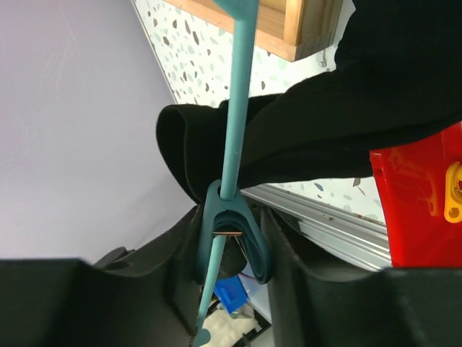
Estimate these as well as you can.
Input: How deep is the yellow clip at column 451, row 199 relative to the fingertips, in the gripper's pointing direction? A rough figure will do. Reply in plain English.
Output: The approach-axis offset between the TCP and the yellow clip at column 451, row 199 is 5 centimetres.
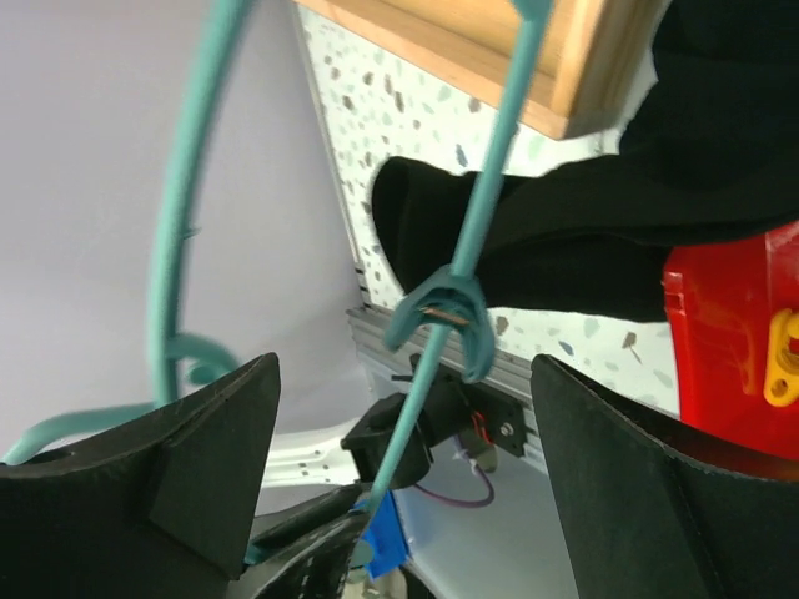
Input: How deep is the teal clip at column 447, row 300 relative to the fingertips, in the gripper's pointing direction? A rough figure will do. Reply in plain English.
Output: The approach-axis offset between the TCP and the teal clip at column 447, row 300 is 2 centimetres.
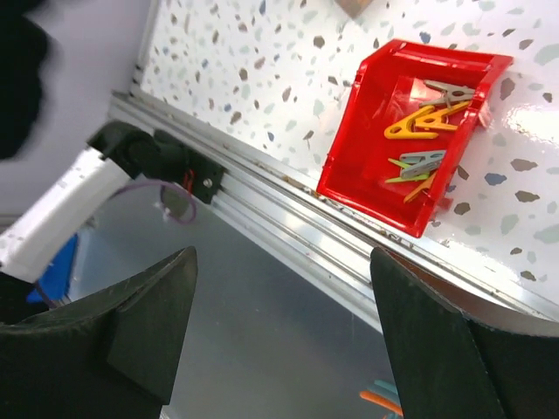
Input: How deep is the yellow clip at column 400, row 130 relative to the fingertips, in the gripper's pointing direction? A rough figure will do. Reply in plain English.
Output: The approach-axis offset between the TCP and the yellow clip at column 400, row 130 is 23 centimetres.
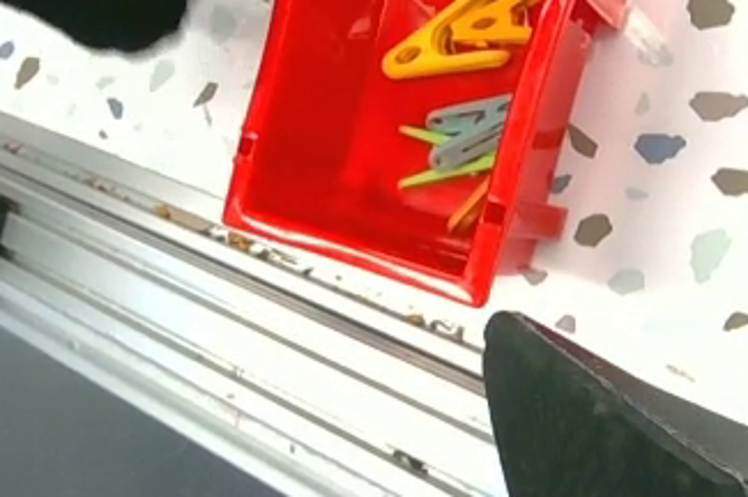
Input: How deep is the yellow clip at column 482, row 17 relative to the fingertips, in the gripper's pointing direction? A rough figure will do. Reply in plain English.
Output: The approach-axis offset between the TCP and the yellow clip at column 482, row 17 is 24 centimetres.
